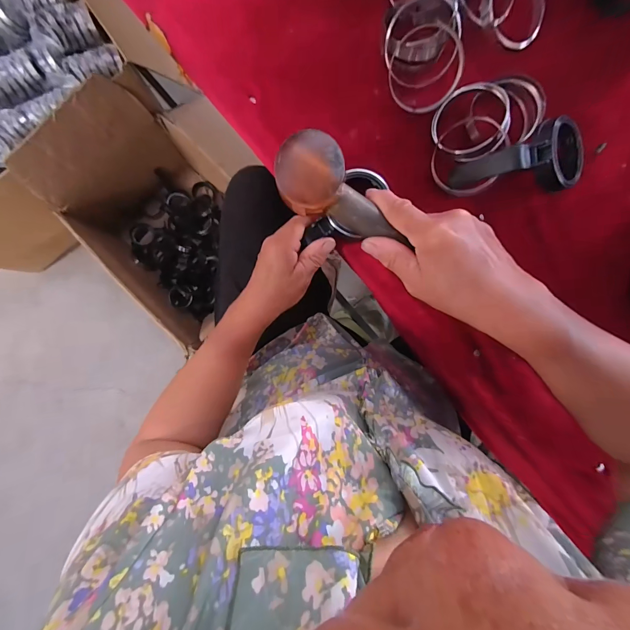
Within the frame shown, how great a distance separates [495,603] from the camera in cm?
6.2

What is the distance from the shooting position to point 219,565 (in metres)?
0.19

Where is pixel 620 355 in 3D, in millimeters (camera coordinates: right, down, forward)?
(226, 30, 237)

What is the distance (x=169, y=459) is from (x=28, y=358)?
120.8cm

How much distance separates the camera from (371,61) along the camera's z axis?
1.154ft

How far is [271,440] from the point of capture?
254 millimetres

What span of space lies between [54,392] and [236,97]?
1228mm

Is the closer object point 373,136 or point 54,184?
point 373,136

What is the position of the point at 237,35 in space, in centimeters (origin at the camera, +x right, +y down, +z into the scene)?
(-8.7, -31.3, 36.0)

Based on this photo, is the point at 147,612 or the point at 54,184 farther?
the point at 54,184

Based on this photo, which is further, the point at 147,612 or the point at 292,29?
the point at 292,29

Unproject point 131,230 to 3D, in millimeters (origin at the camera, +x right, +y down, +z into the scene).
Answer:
(-599, -277, 1053)

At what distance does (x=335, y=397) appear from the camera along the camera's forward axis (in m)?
0.29

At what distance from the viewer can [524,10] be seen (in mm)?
349

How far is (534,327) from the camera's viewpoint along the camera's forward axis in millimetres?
233

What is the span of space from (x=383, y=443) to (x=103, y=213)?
1.02 meters

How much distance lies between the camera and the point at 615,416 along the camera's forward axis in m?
0.25

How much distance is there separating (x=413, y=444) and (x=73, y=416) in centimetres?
131.6

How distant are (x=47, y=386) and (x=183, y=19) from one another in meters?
1.23

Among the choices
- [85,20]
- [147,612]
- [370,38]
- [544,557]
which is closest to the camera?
[147,612]

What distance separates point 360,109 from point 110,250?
87.5 centimetres

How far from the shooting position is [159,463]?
0.27 metres

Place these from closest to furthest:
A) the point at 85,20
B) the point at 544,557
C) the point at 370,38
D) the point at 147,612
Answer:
the point at 147,612 < the point at 544,557 < the point at 370,38 < the point at 85,20
